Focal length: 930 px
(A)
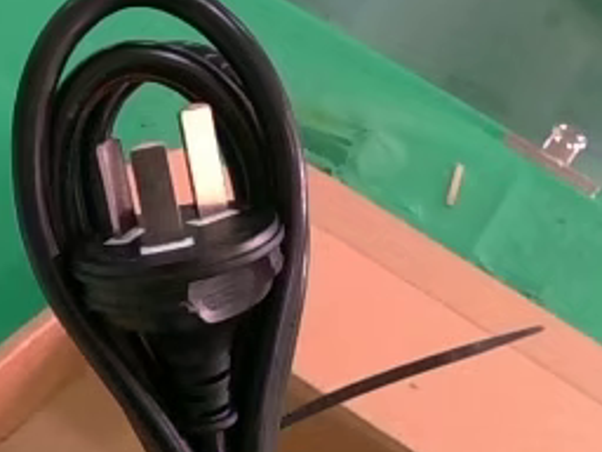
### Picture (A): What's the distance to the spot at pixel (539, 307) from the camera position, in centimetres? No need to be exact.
roughly 53 centimetres

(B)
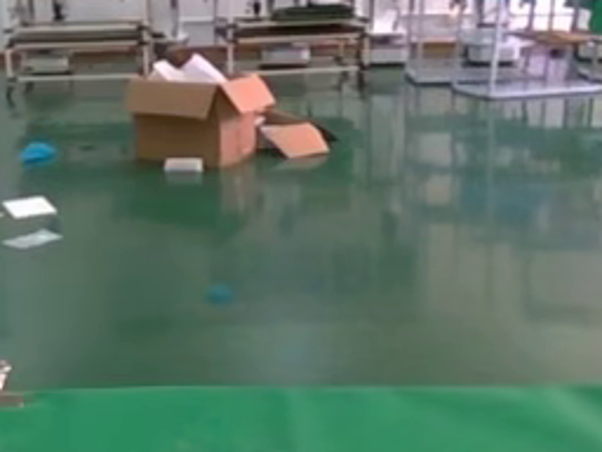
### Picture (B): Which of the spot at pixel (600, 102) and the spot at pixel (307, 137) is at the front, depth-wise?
the spot at pixel (307, 137)

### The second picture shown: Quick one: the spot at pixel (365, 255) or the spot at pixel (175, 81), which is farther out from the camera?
the spot at pixel (175, 81)

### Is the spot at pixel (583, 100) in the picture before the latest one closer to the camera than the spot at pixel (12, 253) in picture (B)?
yes

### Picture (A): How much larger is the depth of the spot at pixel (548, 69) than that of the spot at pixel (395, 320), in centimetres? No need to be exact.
roughly 258 centimetres

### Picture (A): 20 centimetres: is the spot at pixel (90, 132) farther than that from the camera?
no

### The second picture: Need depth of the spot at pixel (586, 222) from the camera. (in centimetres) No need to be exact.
roughly 408 centimetres

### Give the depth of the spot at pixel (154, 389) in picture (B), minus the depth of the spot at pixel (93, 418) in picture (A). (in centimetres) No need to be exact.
39 centimetres

